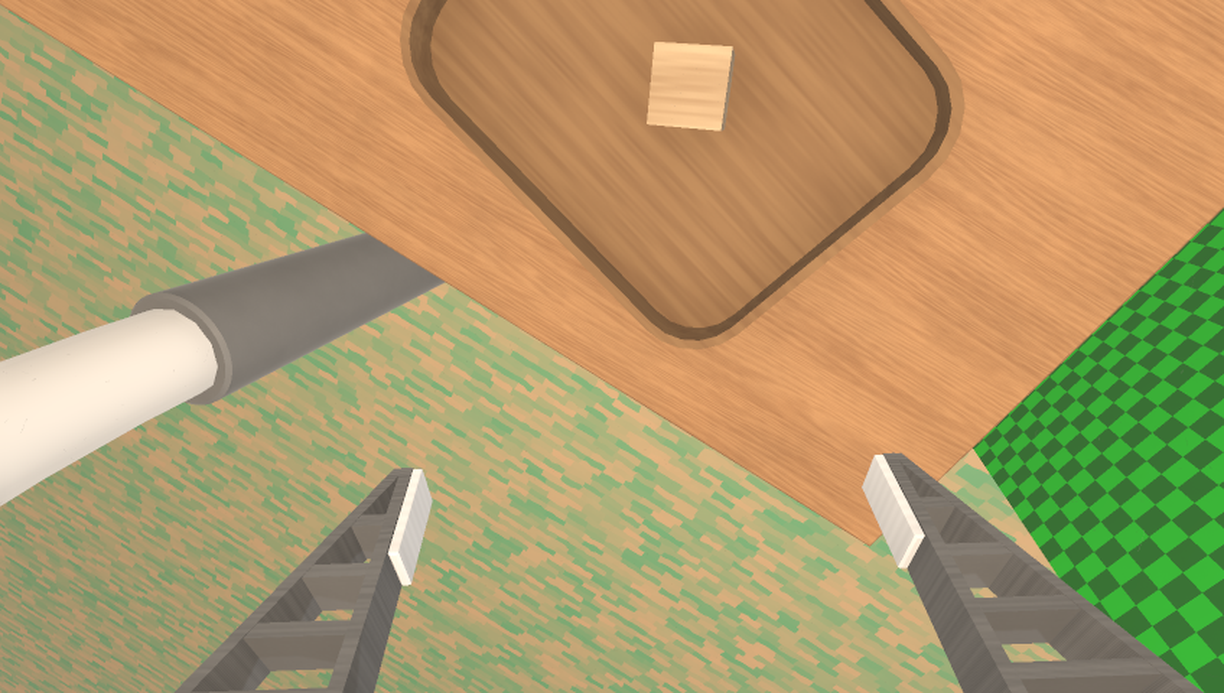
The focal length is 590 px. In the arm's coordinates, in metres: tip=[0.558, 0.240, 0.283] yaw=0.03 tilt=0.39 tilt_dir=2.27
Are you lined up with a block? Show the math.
Block: pixel (690, 85)
Going straight down, the gripper lands at: (713, 263)
Error right in the image ≈ -0.012 m
Error up in the image ≈ 0.092 m
Image right, in the arm's axes = (cos(yaw), sin(yaw)) = (cos(0.03), sin(0.03)) = (1.000, 0.030)
Image up, in the arm's axes = (-sin(yaw), cos(yaw)) = (-0.030, 1.000)
Move = error right × image right + error up × image up = -0.012 × (1.000, 0.030) + 0.092 × (-0.030, 1.000) = (-0.015, 0.092) m
New position = tip + move = (0.558, 0.240) + (-0.015, 0.092) = (0.543, 0.332) m
Distance to move = √((-0.015)² + 0.092²) = 0.093 m
Lined up (within 0.02 m)? 0.093 ≥ 0.02, so no
